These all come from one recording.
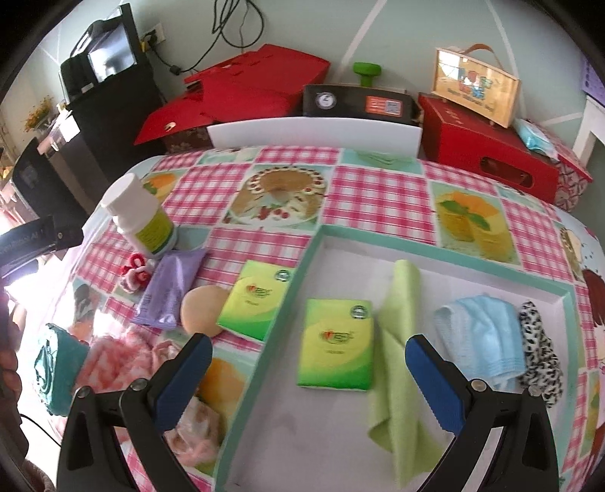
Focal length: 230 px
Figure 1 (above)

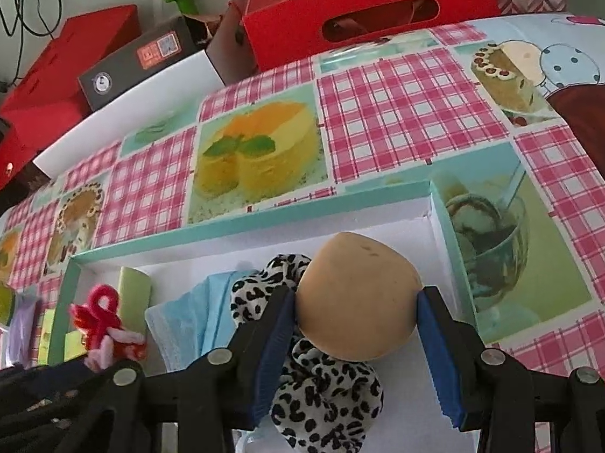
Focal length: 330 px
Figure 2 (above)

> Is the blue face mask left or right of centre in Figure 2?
Left
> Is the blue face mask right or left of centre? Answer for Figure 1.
Right
